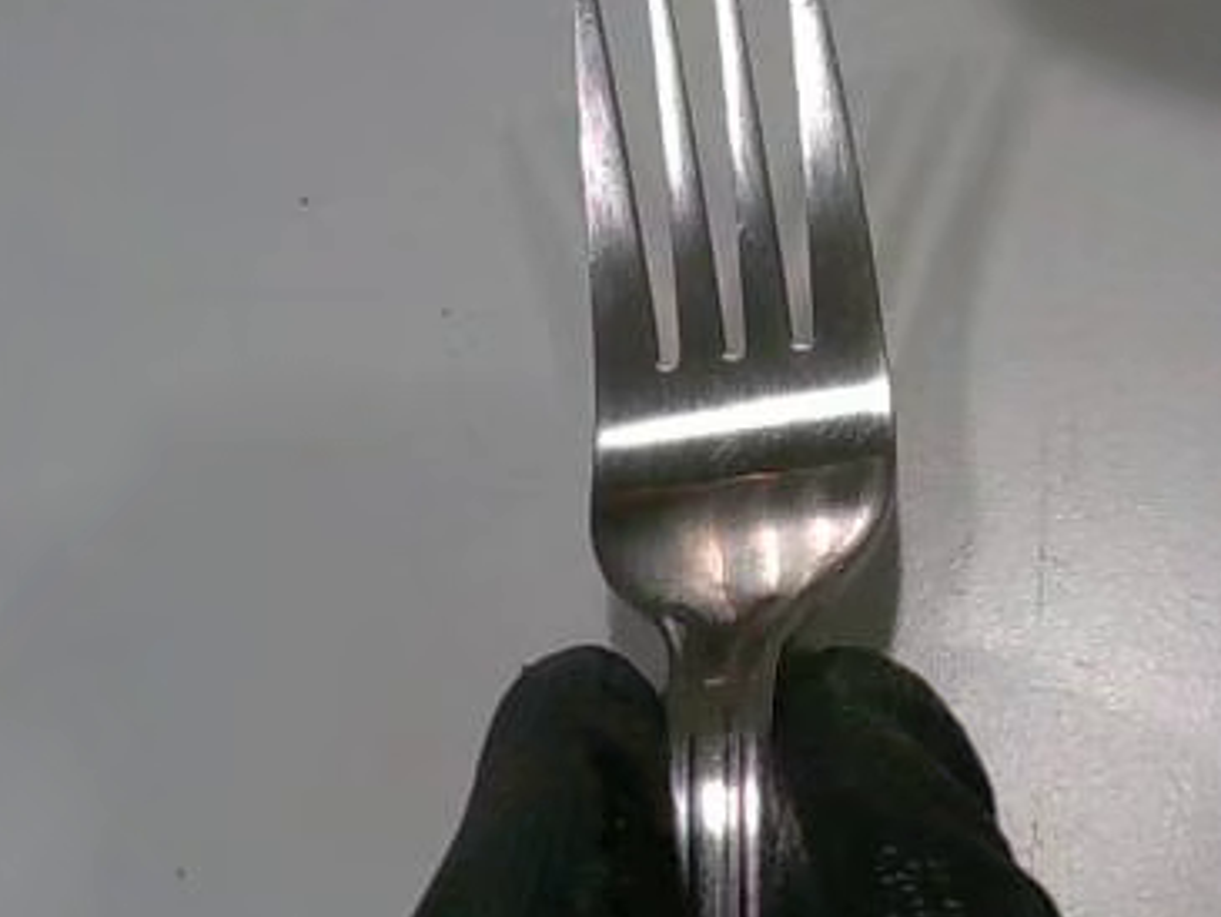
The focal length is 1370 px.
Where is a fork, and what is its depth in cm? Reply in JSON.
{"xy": [740, 507], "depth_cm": 10.8}
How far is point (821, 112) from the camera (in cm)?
12.0
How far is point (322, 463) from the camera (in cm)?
14.1
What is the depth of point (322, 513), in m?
0.137
